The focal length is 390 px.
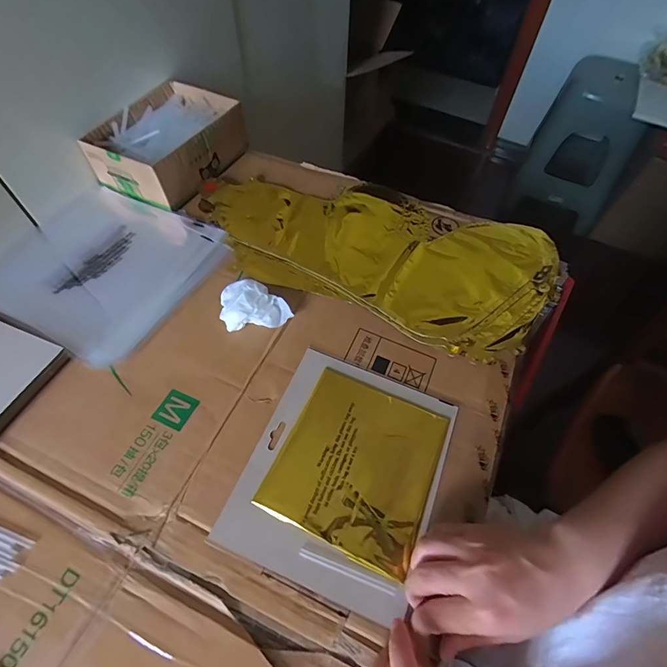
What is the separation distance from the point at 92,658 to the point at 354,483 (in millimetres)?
223

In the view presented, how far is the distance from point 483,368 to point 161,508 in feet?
1.104

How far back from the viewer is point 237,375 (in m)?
0.399

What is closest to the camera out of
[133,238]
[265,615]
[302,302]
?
[265,615]

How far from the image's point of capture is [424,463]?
0.358 meters

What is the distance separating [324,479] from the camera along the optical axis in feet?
1.129

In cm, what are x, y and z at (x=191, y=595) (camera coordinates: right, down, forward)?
(-10.9, 20.0, 30.2)

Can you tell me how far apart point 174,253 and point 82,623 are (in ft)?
1.197

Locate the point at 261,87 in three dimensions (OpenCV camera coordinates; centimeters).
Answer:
(-20.8, -70.9, 111.8)

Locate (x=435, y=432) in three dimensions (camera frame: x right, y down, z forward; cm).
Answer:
(9.9, 9.5, 37.5)

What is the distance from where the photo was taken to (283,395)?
388mm

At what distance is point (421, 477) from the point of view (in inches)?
13.82

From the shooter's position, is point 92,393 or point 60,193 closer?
point 92,393

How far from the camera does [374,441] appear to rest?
36.5cm

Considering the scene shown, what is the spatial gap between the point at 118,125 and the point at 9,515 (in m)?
0.483

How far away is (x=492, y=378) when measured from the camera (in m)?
0.413

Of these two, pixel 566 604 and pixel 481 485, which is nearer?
pixel 566 604

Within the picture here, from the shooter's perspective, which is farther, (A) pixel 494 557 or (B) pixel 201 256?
(B) pixel 201 256

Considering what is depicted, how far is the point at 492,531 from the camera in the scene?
0.983 ft

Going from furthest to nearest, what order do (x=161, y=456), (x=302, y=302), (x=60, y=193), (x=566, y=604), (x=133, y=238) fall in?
(x=60, y=193) → (x=133, y=238) → (x=302, y=302) → (x=161, y=456) → (x=566, y=604)

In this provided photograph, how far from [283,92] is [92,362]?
0.996 metres

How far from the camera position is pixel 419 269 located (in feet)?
1.584

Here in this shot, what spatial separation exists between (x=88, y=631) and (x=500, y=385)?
40.8 centimetres
